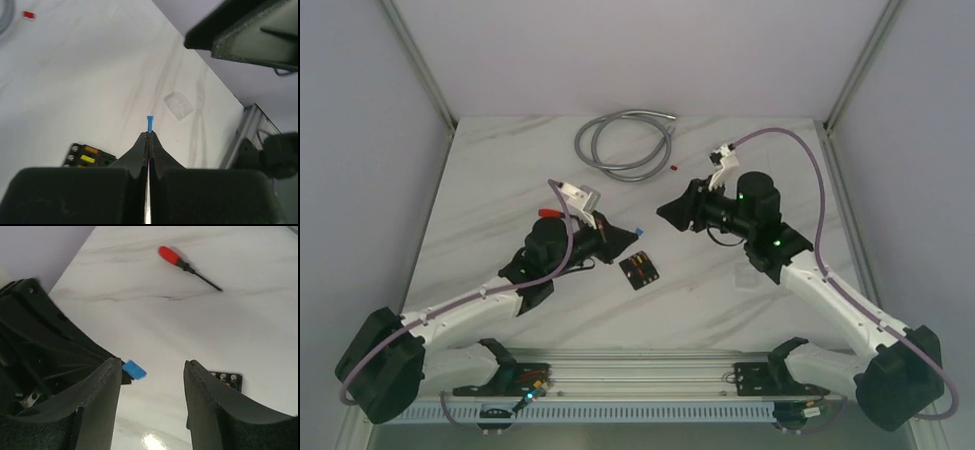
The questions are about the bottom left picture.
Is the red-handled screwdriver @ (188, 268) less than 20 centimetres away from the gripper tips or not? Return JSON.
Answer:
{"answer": false}
